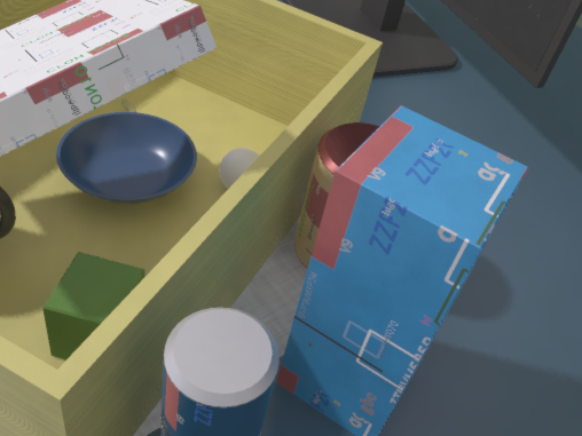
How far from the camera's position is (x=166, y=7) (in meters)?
0.379

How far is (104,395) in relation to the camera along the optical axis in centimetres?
32.2

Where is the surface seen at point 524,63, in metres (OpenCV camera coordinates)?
(0.212, -0.141, 0.576)

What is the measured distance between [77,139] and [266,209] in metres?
0.201

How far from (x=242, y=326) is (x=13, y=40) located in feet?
0.872

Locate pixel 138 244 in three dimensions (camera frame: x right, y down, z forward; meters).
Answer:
(-0.120, 0.021, 0.498)

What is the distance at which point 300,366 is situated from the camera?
0.408 meters

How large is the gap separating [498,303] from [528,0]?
0.879ft

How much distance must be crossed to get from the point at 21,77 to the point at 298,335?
21.8 cm

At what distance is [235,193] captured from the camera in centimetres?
38.6

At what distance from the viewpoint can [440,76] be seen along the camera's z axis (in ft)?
2.509

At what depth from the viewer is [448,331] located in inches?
19.36

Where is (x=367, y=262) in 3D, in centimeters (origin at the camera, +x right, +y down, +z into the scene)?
(3.9, 2.3, 32.3)

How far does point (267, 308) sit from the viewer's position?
47.9cm

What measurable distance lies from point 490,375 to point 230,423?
252 mm

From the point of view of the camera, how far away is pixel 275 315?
47.5 cm

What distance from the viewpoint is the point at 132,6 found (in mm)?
406
